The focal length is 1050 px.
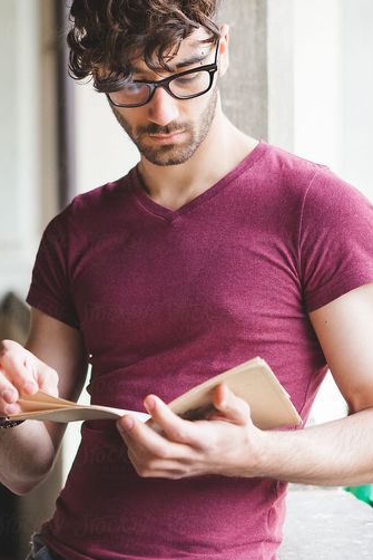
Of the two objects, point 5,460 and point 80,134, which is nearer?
point 5,460

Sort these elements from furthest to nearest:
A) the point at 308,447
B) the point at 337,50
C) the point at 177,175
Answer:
the point at 337,50, the point at 177,175, the point at 308,447

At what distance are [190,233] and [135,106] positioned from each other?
0.64ft

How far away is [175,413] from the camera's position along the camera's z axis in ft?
4.02

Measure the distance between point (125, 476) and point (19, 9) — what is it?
11.9 ft

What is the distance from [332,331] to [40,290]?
1.68ft

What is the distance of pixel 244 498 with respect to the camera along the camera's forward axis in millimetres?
1459

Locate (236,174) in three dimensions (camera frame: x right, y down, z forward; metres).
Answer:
(0.07, -0.15, 1.52)

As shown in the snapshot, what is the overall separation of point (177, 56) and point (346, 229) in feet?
1.11

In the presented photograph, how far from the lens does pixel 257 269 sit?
57.0 inches

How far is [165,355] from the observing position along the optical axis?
1.48m

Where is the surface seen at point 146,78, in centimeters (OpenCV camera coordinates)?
(-6, -28, 148)

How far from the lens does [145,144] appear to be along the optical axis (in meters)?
1.51

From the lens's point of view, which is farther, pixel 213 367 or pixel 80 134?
pixel 80 134

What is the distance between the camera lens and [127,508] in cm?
147

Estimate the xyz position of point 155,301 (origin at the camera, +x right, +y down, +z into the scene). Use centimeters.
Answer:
(-4, 3, 149)

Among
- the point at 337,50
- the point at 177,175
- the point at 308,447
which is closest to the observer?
the point at 308,447

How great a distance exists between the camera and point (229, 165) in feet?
5.09

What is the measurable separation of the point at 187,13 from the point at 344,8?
322 cm

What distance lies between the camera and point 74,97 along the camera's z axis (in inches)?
187

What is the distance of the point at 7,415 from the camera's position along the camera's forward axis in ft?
4.47

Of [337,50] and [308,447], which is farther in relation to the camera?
[337,50]

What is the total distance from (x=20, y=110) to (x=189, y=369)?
355cm
